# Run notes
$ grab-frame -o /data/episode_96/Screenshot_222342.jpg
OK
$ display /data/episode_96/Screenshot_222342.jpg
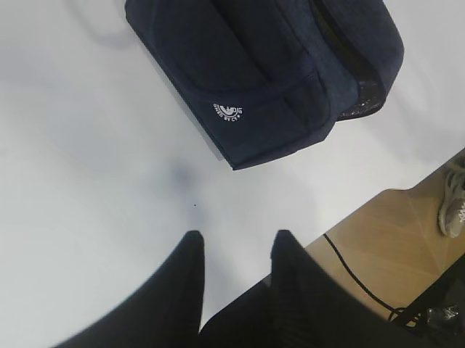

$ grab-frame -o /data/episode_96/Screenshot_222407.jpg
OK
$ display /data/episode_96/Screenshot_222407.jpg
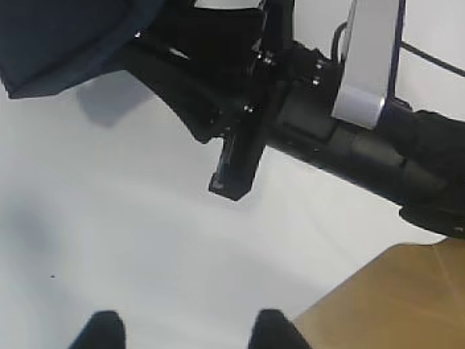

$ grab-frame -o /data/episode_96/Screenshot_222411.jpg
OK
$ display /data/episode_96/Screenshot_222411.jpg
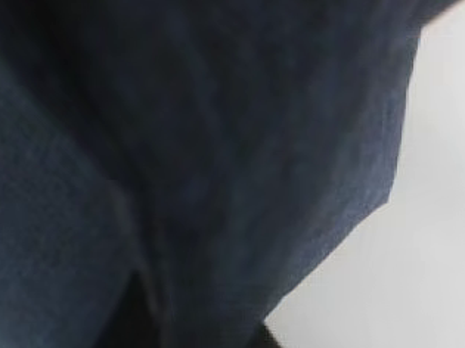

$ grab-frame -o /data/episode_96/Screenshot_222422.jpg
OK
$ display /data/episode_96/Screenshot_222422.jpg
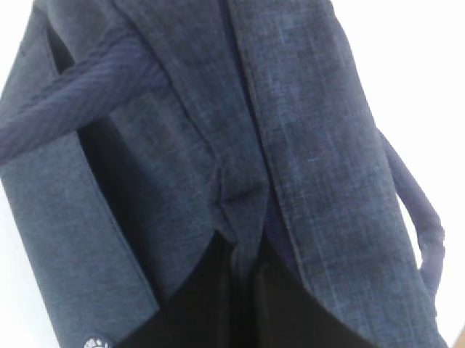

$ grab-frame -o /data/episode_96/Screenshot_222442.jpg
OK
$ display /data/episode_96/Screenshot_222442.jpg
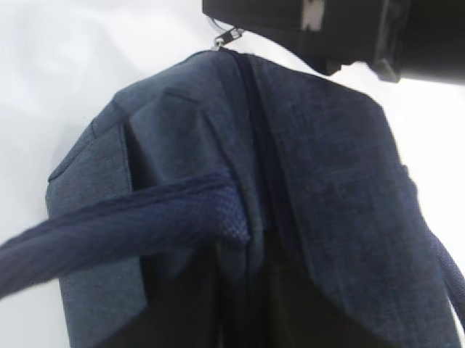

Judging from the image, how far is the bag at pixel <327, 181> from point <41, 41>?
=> 0.226 m
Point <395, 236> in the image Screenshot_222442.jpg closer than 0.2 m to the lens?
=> Yep
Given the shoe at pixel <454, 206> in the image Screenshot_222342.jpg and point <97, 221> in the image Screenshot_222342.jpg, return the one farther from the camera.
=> The shoe at pixel <454, 206> in the image Screenshot_222342.jpg
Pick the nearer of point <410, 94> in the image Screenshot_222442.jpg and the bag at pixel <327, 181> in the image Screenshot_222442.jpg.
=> The bag at pixel <327, 181> in the image Screenshot_222442.jpg
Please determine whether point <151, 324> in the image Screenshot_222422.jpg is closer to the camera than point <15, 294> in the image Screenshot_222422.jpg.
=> Yep
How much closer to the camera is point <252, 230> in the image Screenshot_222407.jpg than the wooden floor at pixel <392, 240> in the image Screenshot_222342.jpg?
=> 0.864 m
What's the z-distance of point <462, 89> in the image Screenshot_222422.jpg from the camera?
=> 0.375 m
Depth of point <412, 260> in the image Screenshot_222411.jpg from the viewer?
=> 0.240 m
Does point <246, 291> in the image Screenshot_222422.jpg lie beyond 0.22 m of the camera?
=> Nope
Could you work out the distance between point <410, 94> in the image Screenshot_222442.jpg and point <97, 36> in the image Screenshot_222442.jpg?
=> 0.350 m
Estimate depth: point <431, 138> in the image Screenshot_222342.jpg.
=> 0.593 m
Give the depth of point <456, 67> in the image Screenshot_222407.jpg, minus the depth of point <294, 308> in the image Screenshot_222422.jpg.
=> 0.515 m
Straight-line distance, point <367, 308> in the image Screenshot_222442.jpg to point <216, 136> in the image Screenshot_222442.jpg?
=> 0.063 m
